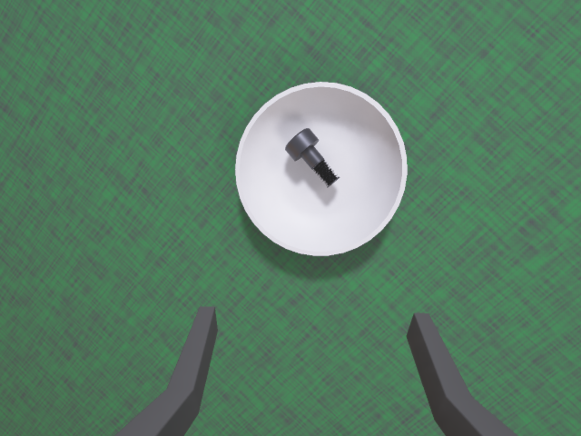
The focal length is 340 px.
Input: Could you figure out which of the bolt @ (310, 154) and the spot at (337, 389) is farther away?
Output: spot at (337, 389)
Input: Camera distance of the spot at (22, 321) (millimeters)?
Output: 330
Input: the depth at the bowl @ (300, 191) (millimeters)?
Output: 258
